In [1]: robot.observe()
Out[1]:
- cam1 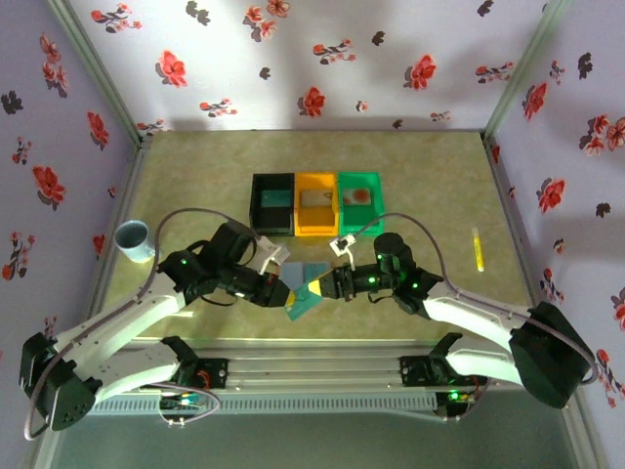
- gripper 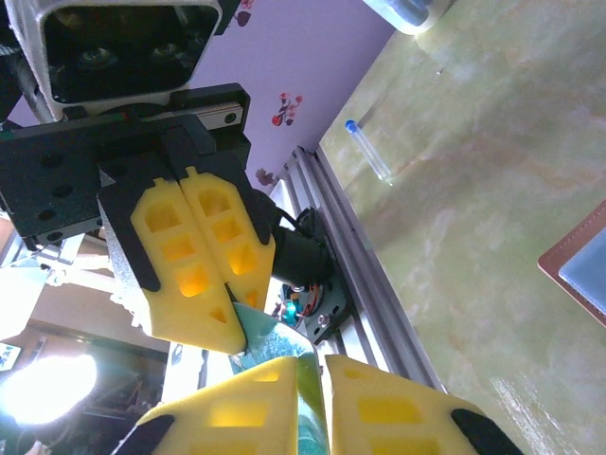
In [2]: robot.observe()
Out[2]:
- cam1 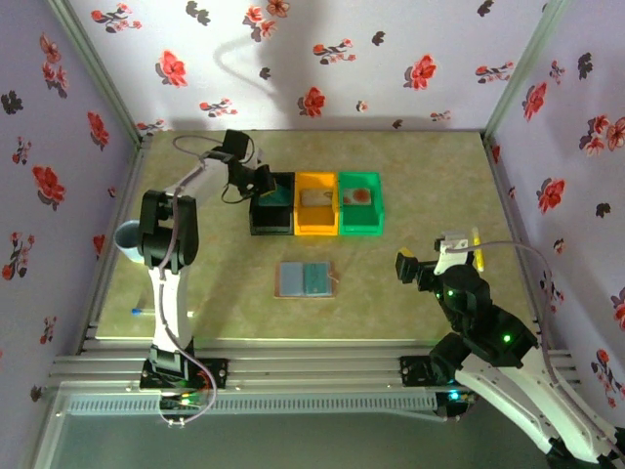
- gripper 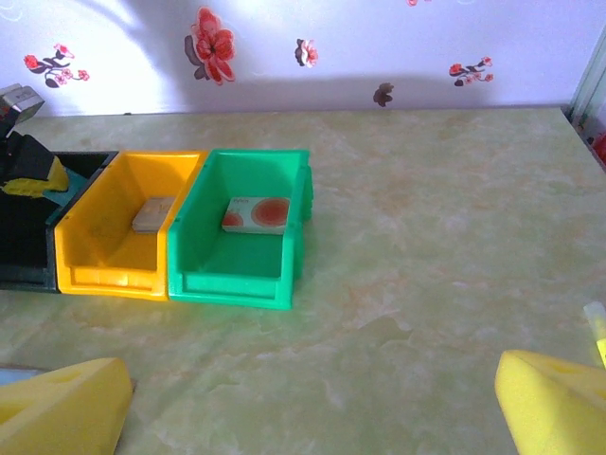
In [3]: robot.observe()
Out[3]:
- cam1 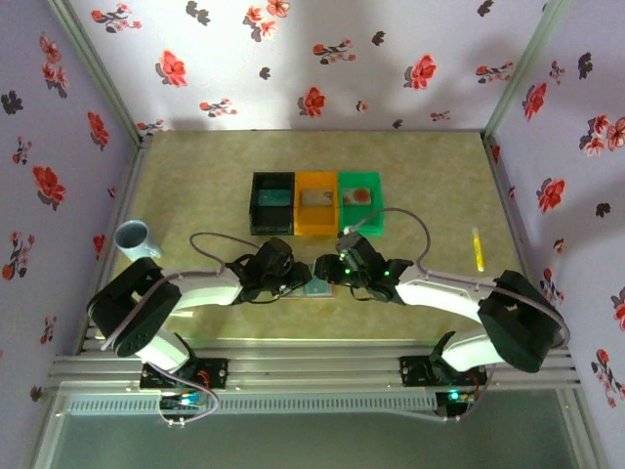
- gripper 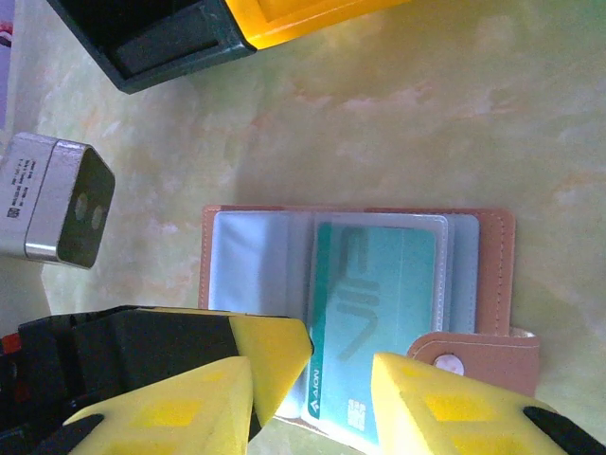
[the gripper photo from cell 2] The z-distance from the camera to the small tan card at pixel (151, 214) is 468 millimetres.
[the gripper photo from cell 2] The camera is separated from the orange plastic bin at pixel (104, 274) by 366 millimetres.
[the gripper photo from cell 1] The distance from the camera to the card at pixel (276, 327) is 109 millimetres.
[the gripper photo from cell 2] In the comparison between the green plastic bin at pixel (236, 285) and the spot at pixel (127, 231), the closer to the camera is the green plastic bin at pixel (236, 285).
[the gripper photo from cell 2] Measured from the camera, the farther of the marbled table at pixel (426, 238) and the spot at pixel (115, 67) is the spot at pixel (115, 67).
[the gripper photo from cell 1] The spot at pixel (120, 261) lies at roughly 122 millimetres from the camera.
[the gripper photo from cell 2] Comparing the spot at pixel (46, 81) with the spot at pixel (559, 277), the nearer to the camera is the spot at pixel (559, 277).
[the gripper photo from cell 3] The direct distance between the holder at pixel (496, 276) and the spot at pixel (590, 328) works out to 30 millimetres.
